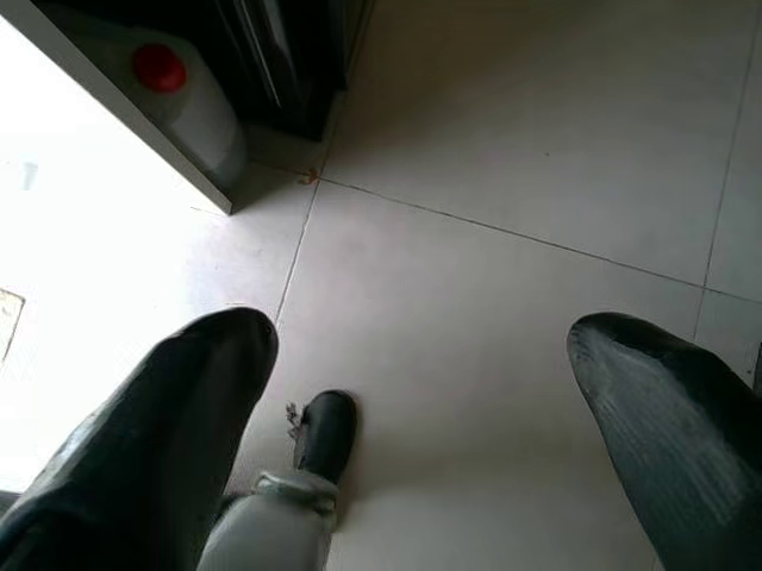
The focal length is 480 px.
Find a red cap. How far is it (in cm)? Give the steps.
Position in the image: (157, 66)
Edge pixels: (159, 44), (159, 92)
Apparent span = 92 − 44 = 48 px
Real span ≈ 4.6 cm
Depth = focal length × real span / apparent span = 480 × 4.6 / 48 = 46.0 cm
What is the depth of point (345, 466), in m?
0.665
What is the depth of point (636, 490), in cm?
7.8
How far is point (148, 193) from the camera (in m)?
0.695
